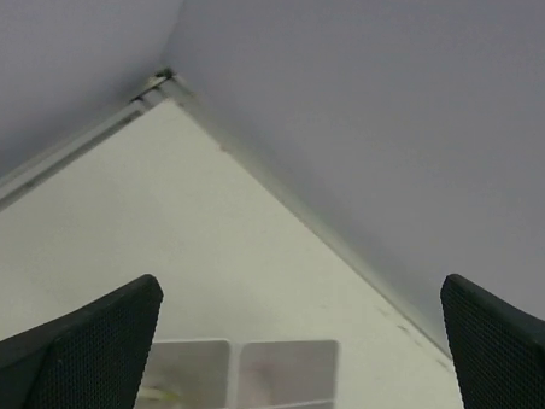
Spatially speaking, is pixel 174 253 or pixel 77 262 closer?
pixel 77 262

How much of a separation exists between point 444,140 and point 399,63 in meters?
0.091

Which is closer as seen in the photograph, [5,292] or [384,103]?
[5,292]

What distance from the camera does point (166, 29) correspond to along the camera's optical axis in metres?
0.585

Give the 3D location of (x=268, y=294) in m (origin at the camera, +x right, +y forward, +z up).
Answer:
(-0.004, 0.536, -0.103)

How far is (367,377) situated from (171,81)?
0.447m

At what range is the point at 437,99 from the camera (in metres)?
0.449

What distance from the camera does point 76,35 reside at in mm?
446

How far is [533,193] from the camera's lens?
44.7 centimetres

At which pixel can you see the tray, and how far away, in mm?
(232, 349), 349 mm

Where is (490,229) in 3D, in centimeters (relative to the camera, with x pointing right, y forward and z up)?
(24.3, 50.2, -2.8)

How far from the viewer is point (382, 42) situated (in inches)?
17.60

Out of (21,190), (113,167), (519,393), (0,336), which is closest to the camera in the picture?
(519,393)

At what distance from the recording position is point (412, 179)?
0.521 meters

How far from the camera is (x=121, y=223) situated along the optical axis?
50.1cm

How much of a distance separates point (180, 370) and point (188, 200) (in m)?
0.241

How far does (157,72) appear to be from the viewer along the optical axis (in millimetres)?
640

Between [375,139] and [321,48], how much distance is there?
4.43 inches
